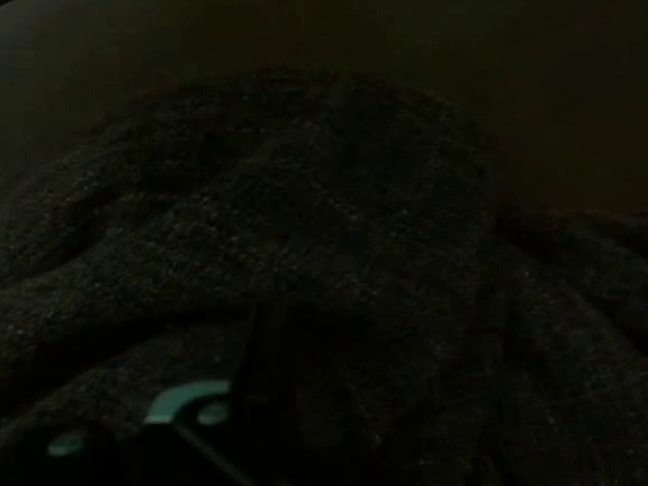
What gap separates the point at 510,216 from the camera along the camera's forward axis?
17.39 inches

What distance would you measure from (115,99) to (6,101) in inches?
2.82

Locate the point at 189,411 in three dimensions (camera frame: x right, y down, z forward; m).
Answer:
(-0.019, 0.024, 0.118)

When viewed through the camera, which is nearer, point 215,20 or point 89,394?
point 89,394

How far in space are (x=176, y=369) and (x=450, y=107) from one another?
0.605 feet

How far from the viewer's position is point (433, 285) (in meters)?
0.356

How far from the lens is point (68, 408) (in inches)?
12.41

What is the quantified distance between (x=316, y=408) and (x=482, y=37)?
0.892 feet

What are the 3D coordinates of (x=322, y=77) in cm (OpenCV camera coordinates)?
(-0.1, -7.7, 38.3)

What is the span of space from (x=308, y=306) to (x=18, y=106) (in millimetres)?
295

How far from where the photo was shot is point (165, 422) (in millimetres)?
118

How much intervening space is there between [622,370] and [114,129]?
267 millimetres

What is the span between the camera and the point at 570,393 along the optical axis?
1.281 feet

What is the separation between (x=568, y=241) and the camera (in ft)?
1.391

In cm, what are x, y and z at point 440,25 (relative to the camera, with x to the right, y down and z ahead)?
(7.3, -13.6, 50.9)

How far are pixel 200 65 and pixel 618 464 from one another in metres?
0.337

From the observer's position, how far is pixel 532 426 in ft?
1.250

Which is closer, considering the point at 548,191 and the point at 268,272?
the point at 268,272

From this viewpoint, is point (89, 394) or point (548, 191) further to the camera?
point (548, 191)

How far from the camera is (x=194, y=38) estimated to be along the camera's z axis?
1.738 ft

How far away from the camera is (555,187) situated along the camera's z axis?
1.570 ft
